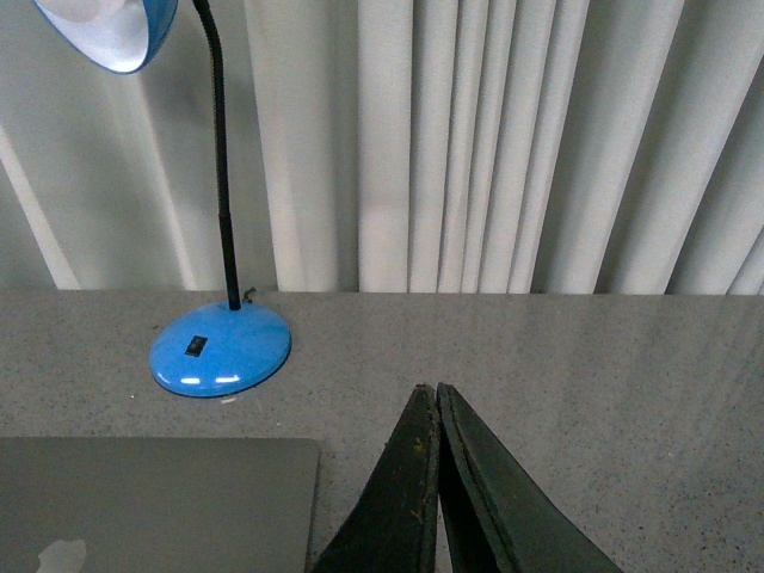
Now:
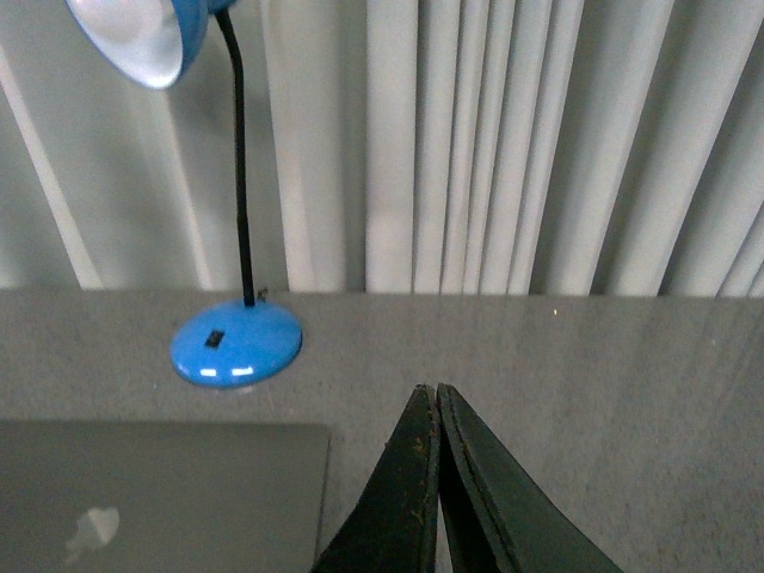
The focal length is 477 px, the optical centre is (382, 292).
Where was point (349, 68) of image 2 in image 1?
[339, 53]
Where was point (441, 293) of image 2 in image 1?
[438, 292]
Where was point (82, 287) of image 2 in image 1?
[58, 288]
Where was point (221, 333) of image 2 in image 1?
[204, 338]
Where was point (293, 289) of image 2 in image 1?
[281, 289]
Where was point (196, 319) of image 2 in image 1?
[178, 322]
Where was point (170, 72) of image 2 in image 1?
[136, 54]
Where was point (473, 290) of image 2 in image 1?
[472, 289]
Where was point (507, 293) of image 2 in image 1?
[508, 292]
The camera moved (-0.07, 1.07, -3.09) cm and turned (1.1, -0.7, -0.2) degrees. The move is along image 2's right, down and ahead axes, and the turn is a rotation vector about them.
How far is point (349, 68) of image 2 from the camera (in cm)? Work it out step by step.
Same point in image 1: (339, 53)
Lens distortion: small
Without the rotation = (339, 53) rotated by (-1.1, 0.7, 0.2) degrees = (346, 64)
Parallax in y = 64 - 68 = -4 px, too small to triangulate
Depth by eye ~ 49.3 cm
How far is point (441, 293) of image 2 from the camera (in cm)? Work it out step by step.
Same point in image 1: (438, 292)
Lens distortion: small
Without the rotation = (438, 292) rotated by (-1.1, 0.7, 0.2) degrees = (444, 301)
Parallax in y = 301 - 293 = 8 px, too small to triangulate
Depth by eye ~ 60.6 cm
